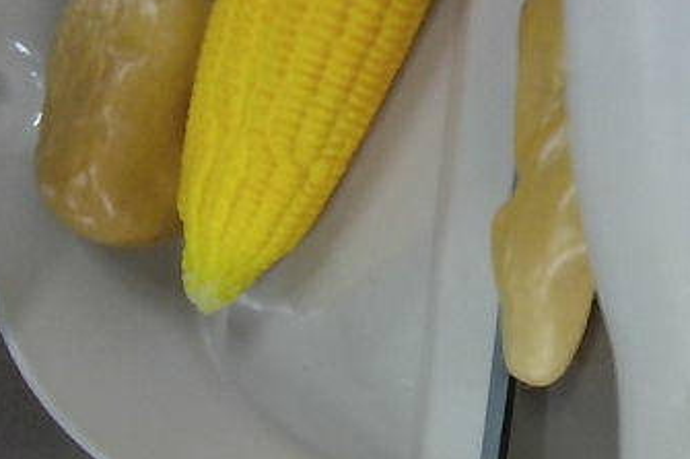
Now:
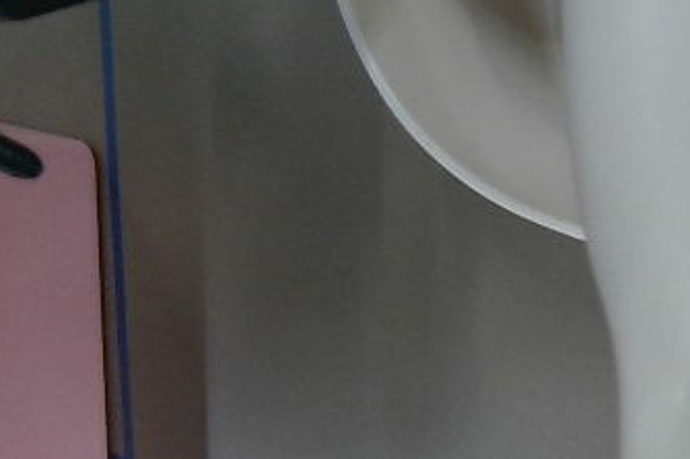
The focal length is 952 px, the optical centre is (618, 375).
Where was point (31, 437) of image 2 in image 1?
out of view
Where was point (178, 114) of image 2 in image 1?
out of view
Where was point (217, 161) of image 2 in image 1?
out of view
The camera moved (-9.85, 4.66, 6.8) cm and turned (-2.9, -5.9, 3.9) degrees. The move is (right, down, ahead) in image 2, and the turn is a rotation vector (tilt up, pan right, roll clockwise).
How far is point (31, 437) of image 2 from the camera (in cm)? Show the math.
In image 1: out of view, so can't triangulate
Depth ≈ 48.1 cm
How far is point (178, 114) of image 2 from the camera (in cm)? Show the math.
In image 1: out of view, so can't triangulate
Depth ≈ 42.1 cm
